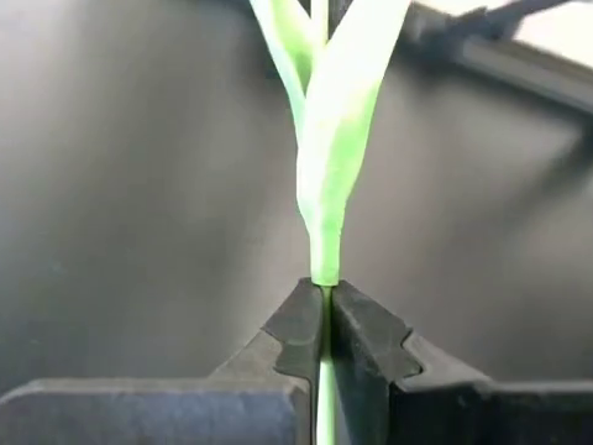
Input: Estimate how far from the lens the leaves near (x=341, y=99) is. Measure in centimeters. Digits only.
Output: 9.9
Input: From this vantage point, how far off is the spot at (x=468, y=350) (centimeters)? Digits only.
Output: 25.0
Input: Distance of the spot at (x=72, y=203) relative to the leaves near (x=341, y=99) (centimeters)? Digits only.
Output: 19.6
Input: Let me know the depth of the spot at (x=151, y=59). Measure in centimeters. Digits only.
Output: 29.1
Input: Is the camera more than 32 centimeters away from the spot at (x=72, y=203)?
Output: No
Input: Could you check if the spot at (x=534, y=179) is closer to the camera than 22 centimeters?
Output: No
